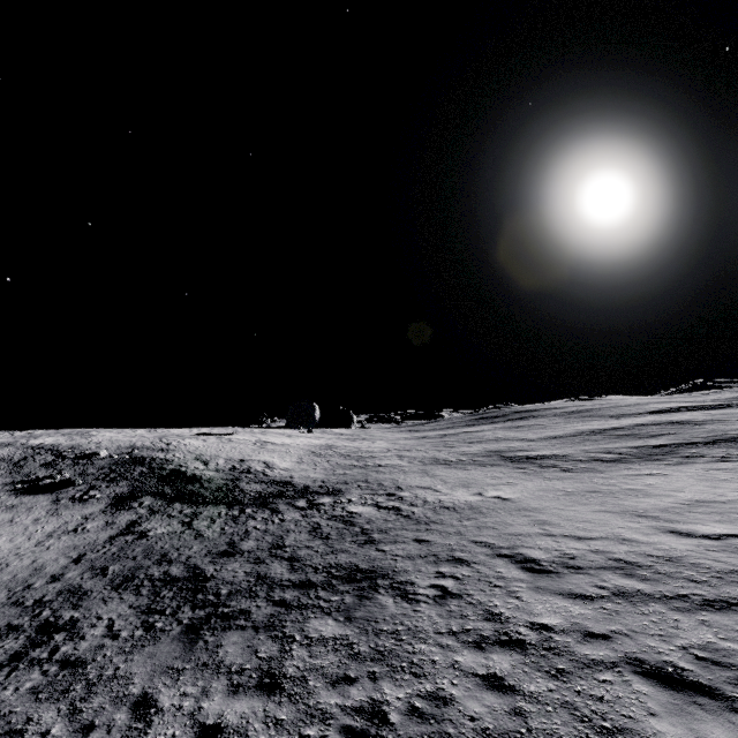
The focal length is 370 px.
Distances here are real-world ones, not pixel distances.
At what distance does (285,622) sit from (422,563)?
4019mm

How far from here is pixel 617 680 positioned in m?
5.03

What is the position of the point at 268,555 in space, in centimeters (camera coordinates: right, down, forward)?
(-360, 665, 1317)

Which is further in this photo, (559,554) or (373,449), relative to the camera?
(373,449)

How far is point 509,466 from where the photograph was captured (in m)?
24.8

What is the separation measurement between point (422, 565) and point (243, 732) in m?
6.03

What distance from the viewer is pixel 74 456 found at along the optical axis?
3500 centimetres

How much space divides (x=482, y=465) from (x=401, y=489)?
7924mm

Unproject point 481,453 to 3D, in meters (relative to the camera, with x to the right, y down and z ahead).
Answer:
(9.69, 7.30, 31.80)

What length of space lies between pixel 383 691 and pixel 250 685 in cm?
234

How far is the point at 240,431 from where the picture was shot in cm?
6950

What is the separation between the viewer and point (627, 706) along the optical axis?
15.1 ft

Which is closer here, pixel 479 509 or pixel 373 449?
pixel 479 509

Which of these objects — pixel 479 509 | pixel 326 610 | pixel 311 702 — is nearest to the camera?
pixel 311 702

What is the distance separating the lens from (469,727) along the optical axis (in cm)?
466

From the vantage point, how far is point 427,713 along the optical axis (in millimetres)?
4988

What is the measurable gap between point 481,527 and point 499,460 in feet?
51.3

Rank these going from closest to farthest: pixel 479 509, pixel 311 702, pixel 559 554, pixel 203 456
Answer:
pixel 311 702
pixel 559 554
pixel 479 509
pixel 203 456

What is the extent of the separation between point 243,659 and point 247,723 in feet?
6.04

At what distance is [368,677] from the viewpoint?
591 centimetres

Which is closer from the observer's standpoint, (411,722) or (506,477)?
(411,722)

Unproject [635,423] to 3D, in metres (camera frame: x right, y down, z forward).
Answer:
(28.76, 5.90, 39.75)

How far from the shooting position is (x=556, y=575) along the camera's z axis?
8.43 m
